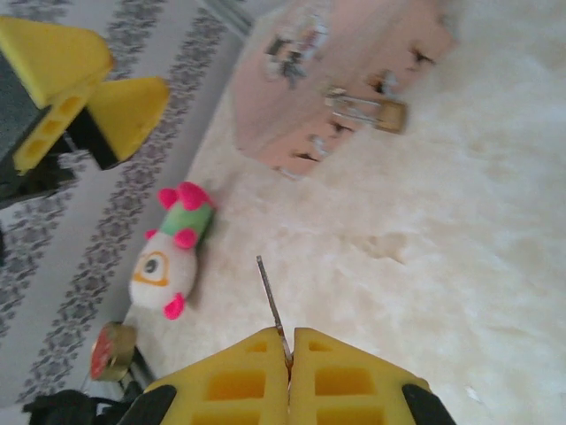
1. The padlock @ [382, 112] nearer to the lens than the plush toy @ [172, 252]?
Yes.
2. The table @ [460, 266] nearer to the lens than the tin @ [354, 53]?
Yes.
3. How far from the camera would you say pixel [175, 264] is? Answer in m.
The depth is 0.491 meters.
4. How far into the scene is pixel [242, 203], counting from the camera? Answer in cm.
Estimated at 52.1 centimeters.
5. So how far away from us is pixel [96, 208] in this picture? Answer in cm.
The depth is 68.9 centimeters.
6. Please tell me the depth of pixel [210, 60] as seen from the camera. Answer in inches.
Roughly 31.0 inches from the viewpoint.
